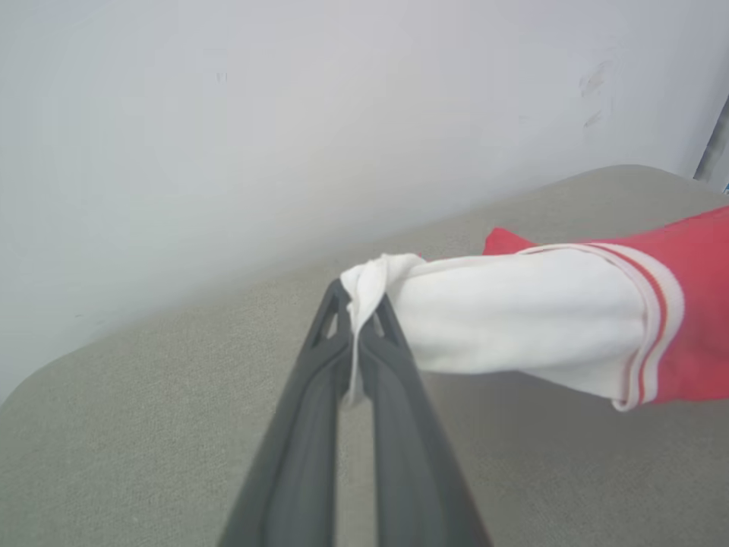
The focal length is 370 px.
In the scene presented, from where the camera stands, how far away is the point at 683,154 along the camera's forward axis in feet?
3.315

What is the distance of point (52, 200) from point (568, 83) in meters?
0.944

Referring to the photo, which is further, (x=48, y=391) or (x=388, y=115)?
(x=388, y=115)

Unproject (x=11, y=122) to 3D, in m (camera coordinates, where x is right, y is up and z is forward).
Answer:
(-0.465, 0.198, 0.468)

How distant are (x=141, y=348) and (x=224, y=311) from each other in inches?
4.38

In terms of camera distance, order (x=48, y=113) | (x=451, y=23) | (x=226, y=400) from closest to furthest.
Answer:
(x=226, y=400), (x=48, y=113), (x=451, y=23)

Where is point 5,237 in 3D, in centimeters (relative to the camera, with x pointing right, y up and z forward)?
(-53.8, 5.4, 54.2)

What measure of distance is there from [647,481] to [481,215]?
0.411 meters

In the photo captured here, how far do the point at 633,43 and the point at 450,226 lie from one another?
2.006 ft

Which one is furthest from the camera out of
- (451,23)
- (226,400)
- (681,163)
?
(681,163)

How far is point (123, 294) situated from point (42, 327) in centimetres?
14.9

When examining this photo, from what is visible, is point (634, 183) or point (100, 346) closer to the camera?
point (100, 346)

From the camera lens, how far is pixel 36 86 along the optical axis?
17.93 inches

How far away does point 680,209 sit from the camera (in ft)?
1.798

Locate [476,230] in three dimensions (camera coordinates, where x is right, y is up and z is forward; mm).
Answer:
(172, 66, 566)

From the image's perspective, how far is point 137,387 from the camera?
43.2 cm

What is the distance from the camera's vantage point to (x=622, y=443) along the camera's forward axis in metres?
0.316

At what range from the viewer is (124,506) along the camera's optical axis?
330 millimetres

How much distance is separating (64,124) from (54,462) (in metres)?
0.423

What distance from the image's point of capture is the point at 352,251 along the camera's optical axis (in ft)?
1.926

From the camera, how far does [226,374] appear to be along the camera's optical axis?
1.387ft

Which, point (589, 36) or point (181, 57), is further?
point (589, 36)

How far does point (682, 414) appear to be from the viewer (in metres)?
0.325
